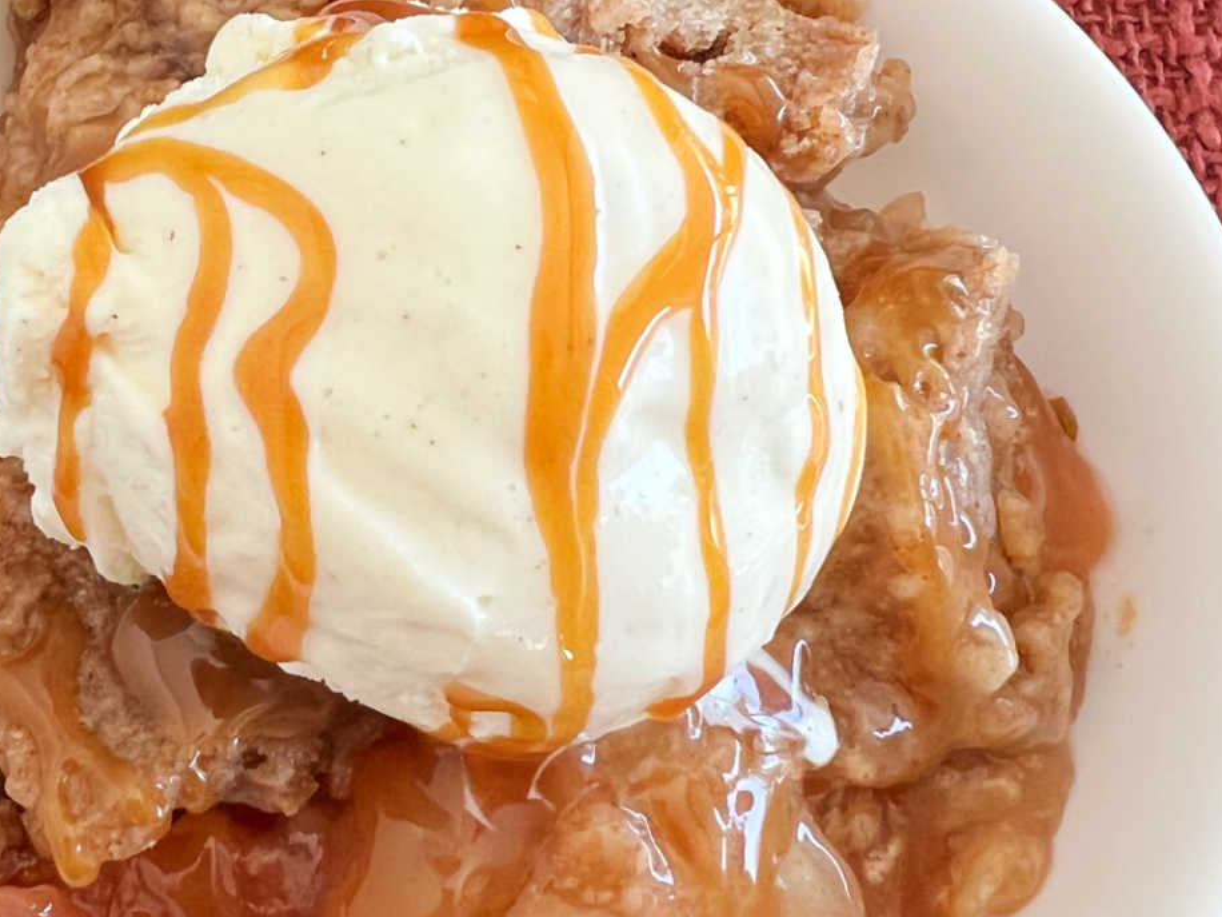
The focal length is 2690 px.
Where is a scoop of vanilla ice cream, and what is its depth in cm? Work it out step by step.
Position in the image: (435, 373)
Edges: (3, 250), (853, 489)
Span in pixels = sqrt((853 - 3)**2 + (489 - 250)**2) = 883 px
Real span ~ 6.2 cm
Distance = focal length * real span / span in pixels = 2690 * 6.2 / 883 = 18.9 cm
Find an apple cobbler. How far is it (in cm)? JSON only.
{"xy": [456, 814], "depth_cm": 19.8}
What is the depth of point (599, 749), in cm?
20.1
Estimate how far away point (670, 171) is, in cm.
19.0
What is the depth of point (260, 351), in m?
0.186
